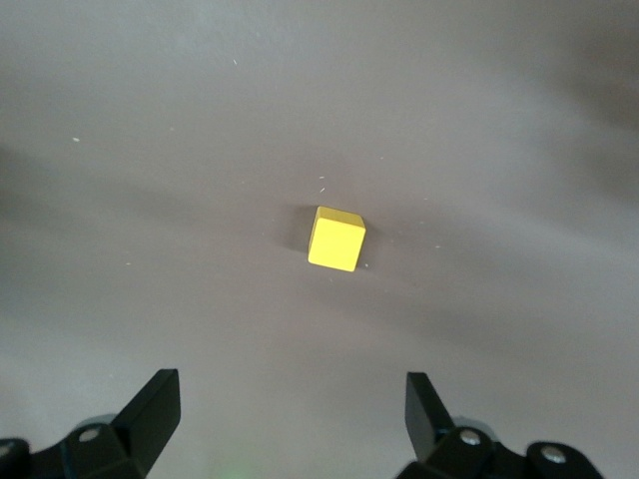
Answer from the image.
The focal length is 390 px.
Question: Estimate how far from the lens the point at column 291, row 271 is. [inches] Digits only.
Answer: 17.9

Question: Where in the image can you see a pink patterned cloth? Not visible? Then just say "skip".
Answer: skip

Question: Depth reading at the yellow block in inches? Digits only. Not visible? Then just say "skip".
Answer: 15.3

